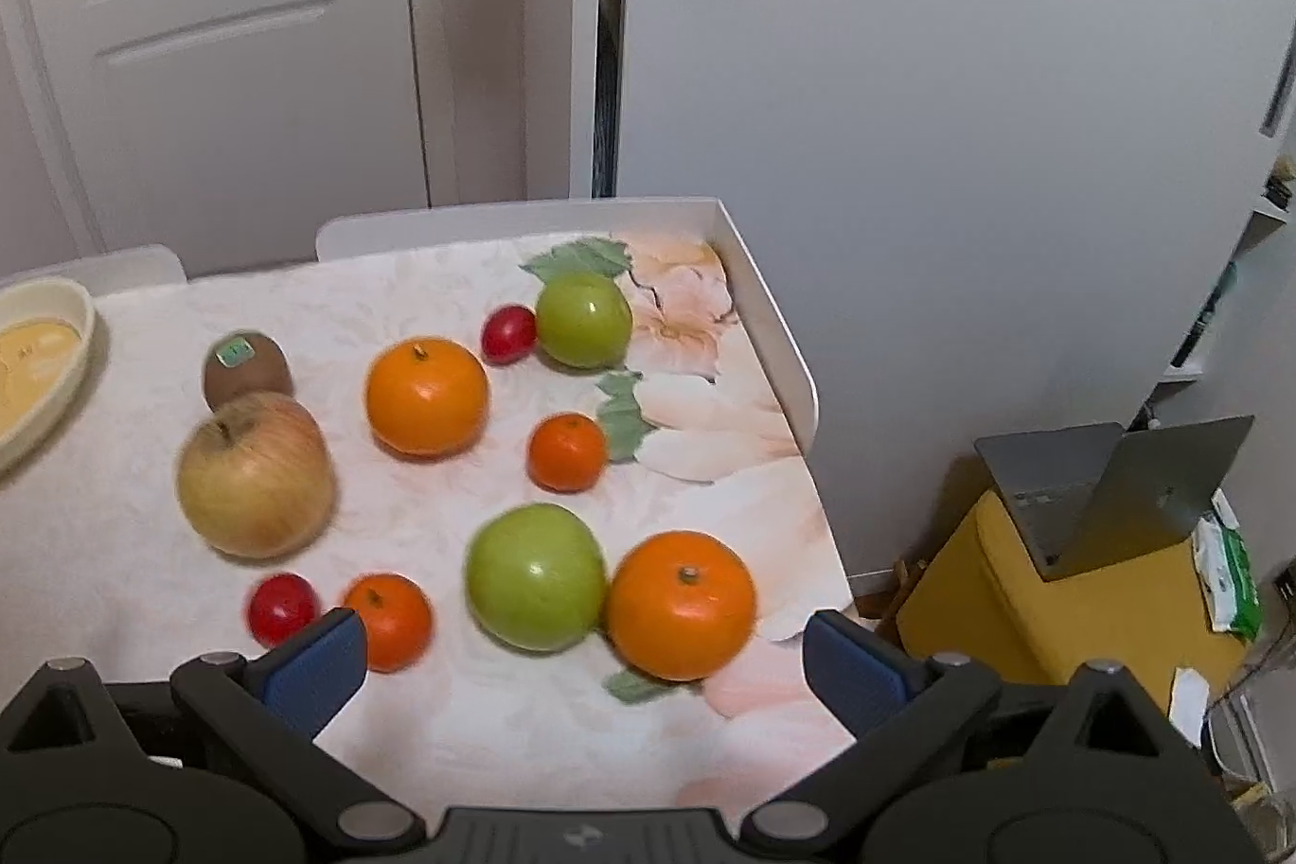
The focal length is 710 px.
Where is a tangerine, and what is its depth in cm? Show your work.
Pixel: (568, 446)
Edges: (526, 452), (607, 452)
Apparent size = 607 - 526 = 81 px
Physical size: about 3.7 cm
Depth = focal length * physical size / apparent size = 710 * 3.7 / 81 = 32.4 cm
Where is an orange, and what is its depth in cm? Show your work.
Pixel: (678, 617)
Edges: (626, 660), (733, 553)
Apparent size = sqrt((733 - 626)^2 + (660 - 553)^2) = 151 px
Physical size: about 5.7 cm
Depth = focal length * physical size / apparent size = 710 * 5.7 / 151 = 26.8 cm
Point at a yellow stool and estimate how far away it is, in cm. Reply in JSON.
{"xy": [984, 600], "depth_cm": 75.0}
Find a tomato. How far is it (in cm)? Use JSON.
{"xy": [284, 604], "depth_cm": 26.1}
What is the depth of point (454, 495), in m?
0.329
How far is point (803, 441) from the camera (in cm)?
34.2
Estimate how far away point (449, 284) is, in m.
0.440
